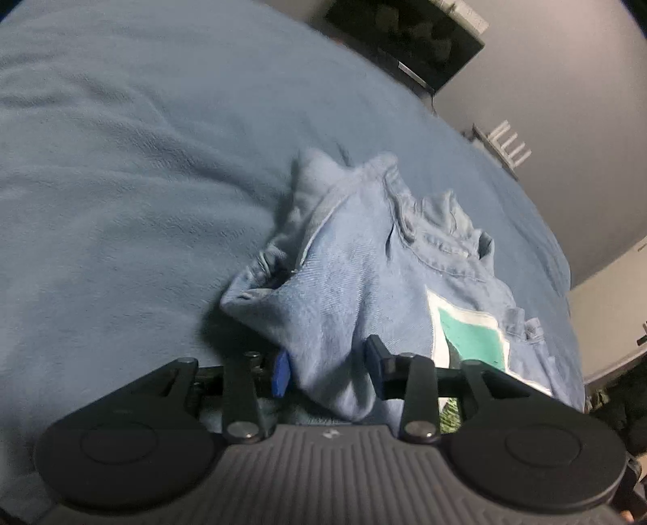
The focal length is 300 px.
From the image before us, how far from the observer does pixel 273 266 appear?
0.642 ft

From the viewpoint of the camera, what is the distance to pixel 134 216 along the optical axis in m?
0.183

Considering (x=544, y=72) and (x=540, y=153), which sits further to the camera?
(x=540, y=153)

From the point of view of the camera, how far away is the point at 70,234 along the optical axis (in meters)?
0.143

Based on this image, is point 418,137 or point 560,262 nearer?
point 418,137

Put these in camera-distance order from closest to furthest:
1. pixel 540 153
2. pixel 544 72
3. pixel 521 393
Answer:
pixel 521 393, pixel 544 72, pixel 540 153

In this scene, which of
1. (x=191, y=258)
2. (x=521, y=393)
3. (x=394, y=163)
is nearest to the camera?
(x=521, y=393)

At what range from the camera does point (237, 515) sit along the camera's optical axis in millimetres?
36

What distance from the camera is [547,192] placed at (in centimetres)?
170.2

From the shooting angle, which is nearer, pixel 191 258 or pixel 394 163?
pixel 191 258

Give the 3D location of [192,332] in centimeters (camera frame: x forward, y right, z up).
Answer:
(17.8, -8.5, -3.8)

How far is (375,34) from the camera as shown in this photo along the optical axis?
50.68 inches

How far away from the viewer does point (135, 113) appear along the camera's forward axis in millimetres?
216

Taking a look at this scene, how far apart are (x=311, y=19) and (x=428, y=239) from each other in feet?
5.737

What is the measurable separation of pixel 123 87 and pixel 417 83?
69.05 inches

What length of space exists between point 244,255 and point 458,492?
212 mm

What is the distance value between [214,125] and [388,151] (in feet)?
1.001

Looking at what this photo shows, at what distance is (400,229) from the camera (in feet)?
1.066

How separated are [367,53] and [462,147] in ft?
3.599

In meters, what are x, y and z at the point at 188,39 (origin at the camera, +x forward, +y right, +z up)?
(0.308, -0.200, 0.343)

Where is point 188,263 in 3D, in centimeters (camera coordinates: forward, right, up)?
(19.8, -9.6, 0.7)

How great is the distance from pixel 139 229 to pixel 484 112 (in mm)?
2006

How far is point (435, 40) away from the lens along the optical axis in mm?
1228
